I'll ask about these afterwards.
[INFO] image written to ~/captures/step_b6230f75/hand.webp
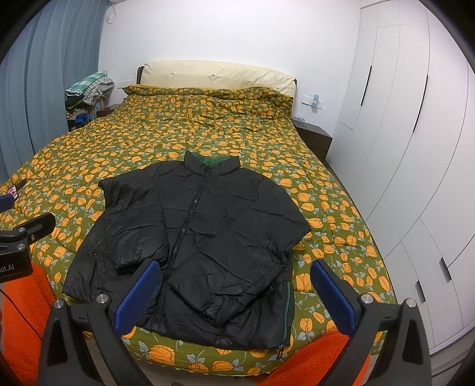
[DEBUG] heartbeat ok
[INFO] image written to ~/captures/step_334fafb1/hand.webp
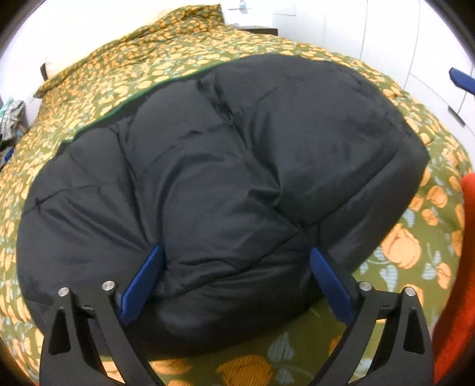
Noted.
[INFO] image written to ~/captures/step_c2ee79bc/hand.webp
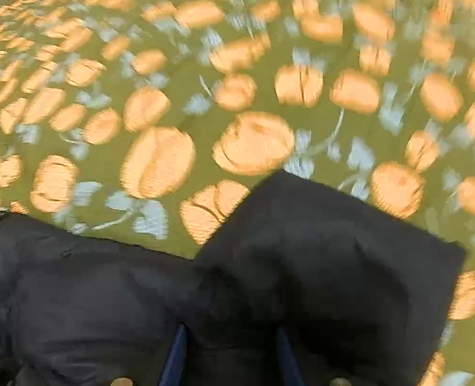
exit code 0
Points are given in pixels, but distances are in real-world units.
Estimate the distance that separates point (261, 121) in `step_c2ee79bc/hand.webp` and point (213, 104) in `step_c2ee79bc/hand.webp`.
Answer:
Roughly 42 mm.
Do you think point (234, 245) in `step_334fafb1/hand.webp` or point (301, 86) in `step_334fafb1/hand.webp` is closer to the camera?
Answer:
Going with point (234, 245) in `step_334fafb1/hand.webp`.
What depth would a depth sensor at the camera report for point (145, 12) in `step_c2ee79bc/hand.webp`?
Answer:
Looks like 314 mm.
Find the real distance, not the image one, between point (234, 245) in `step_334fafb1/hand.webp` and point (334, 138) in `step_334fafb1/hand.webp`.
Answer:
They're about 93 mm apart.
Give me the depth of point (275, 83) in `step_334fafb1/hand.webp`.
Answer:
131 mm from the camera.
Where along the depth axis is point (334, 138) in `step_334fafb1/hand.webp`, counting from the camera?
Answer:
106 mm or so.
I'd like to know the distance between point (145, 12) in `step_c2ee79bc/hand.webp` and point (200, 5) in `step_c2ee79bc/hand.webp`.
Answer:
Best guess: 72 mm.
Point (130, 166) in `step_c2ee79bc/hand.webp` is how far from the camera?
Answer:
Looks like 218 mm.
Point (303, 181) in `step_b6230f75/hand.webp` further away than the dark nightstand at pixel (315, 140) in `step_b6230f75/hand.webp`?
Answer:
no
